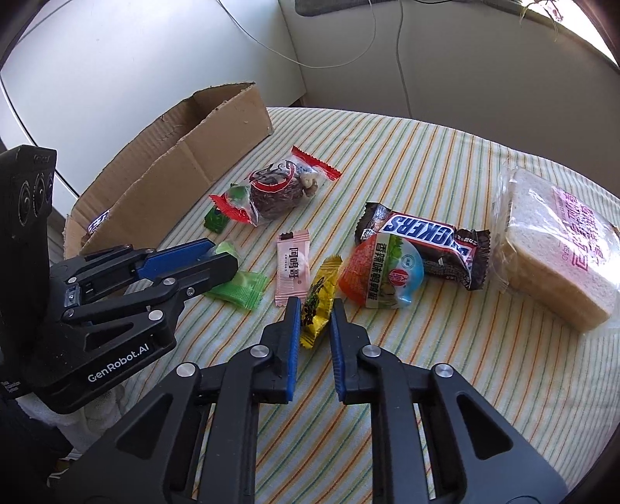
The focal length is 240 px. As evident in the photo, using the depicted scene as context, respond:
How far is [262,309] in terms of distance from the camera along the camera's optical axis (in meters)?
0.135

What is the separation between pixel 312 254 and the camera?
14.8cm

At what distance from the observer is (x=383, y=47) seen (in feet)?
1.235

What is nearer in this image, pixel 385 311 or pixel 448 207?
pixel 385 311

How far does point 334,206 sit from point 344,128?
10.3 centimetres

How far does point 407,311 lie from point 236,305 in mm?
100

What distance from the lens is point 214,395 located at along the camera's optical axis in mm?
61

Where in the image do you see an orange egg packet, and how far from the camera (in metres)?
(382,271), 0.114 metres

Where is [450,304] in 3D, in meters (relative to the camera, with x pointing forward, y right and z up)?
(0.111, 0.075, -0.032)

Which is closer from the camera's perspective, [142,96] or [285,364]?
[285,364]

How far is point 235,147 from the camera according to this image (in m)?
0.213

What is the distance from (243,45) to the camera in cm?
37.0

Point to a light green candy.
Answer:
(229, 248)

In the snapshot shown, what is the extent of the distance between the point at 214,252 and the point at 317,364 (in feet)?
0.328

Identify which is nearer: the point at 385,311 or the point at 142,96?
the point at 385,311

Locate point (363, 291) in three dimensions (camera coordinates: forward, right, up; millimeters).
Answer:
(118, 26, -24)

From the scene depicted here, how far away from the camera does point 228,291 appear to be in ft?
0.455

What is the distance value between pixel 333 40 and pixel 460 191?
0.533m

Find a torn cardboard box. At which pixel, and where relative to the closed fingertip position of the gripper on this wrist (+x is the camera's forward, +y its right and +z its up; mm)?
(186, 175), offset (51, -109, 97)

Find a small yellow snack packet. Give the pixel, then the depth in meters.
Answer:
[320, 287], 0.112 meters

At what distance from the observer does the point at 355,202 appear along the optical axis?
16.2cm
